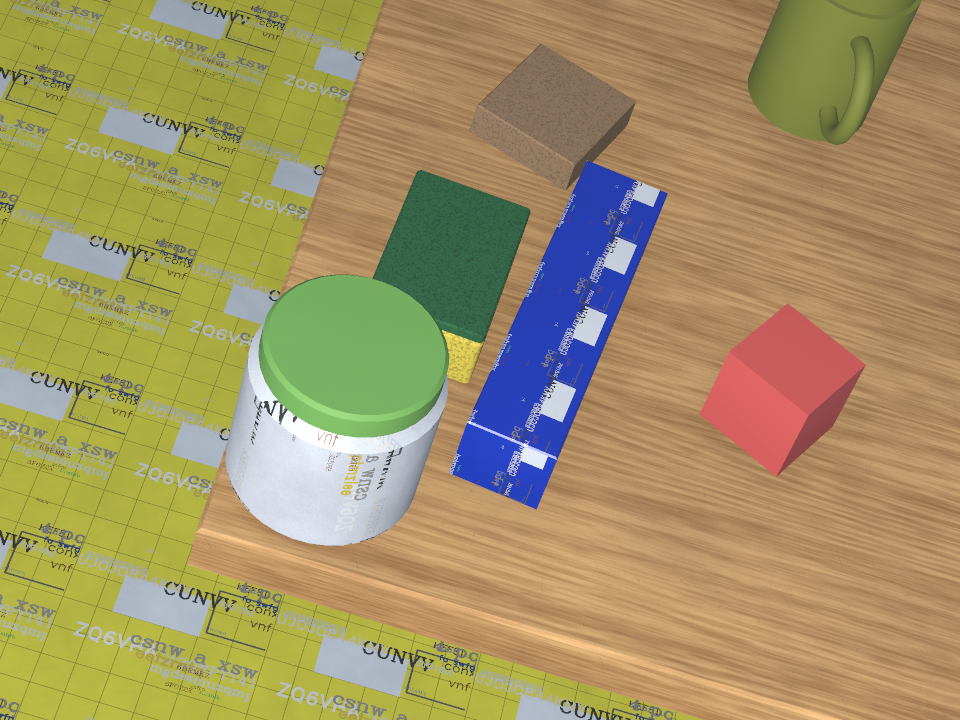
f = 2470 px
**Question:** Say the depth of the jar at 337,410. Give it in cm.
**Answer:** About 103.4 centimetres

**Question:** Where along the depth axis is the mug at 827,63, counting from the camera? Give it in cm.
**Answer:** About 130.7 centimetres

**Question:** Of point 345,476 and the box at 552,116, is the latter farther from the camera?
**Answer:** Yep

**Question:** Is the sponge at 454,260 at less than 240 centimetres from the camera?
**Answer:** Yep

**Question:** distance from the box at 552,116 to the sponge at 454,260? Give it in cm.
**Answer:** About 14.0 centimetres

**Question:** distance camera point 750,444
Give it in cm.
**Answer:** About 119.1 centimetres

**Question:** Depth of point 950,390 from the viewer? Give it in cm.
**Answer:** About 125.2 centimetres

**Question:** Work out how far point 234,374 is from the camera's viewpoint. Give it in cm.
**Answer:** About 234.3 centimetres

